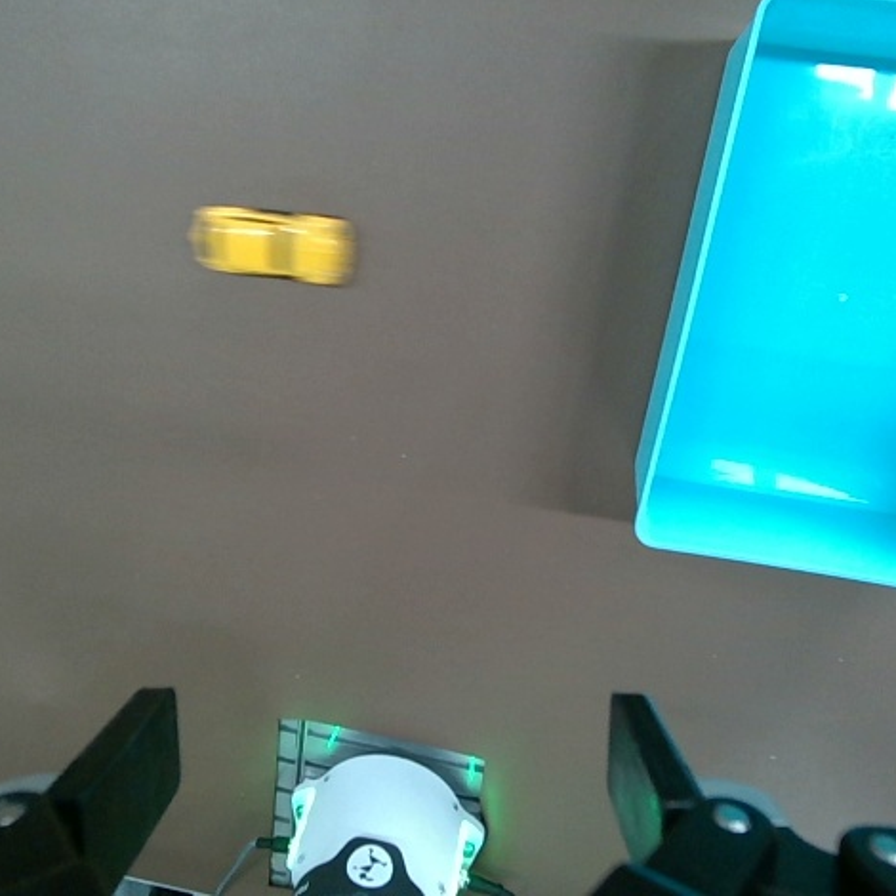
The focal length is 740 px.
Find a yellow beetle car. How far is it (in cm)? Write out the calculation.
Location: (235, 239)
Opposite edges: (189, 236), (354, 253)
Apparent size = sqrt((354 - 189)**2 + (253 - 236)**2) = 166 px
True size ~ 12.6 cm
Distance from the camera = focal length * true size / apparent size = 740 * 12.6 / 166 = 56.2 cm
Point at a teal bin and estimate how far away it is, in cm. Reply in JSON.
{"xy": [849, 424], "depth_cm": 53.4}
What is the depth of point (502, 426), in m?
0.57
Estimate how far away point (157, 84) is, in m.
0.51
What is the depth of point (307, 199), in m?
0.53
